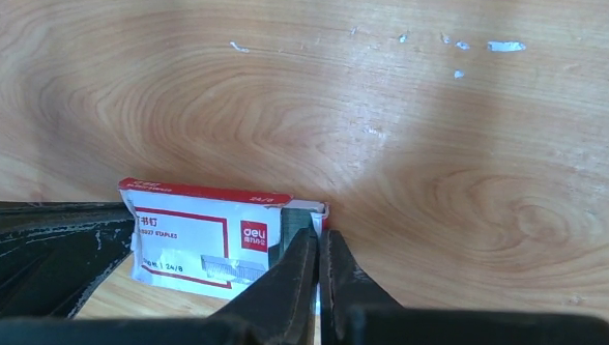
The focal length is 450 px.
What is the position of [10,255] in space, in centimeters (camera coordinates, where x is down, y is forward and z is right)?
(2.5, 13.5, -8.8)

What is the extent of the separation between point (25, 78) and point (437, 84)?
0.16 m

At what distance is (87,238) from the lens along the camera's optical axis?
15.4 centimetres

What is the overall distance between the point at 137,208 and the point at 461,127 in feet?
0.38

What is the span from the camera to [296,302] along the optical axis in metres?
0.09

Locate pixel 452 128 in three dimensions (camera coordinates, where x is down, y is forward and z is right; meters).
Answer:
(-0.012, 0.126, 0.042)

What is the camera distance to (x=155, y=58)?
0.16 m

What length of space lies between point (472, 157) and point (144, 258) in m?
0.12

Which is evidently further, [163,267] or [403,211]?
[163,267]

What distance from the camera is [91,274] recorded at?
0.16 meters

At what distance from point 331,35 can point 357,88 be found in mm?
17

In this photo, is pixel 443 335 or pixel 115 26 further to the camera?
pixel 115 26

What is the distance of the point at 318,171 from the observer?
0.15m

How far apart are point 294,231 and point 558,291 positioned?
0.271ft

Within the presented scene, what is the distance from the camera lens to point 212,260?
0.16m

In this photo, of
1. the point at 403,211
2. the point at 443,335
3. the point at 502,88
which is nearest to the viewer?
the point at 443,335

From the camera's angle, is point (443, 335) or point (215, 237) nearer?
point (443, 335)

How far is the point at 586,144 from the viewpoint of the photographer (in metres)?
0.11

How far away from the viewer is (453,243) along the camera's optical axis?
135mm

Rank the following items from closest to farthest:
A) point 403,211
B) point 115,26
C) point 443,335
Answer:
point 443,335
point 403,211
point 115,26

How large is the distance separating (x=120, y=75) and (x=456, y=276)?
0.14 meters

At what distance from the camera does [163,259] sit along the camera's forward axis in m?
0.17

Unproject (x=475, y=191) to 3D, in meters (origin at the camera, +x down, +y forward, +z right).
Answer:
(0.005, 0.128, 0.050)
